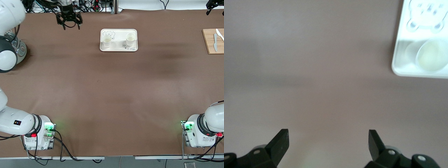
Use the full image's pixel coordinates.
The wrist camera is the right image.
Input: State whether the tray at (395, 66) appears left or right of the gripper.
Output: Right
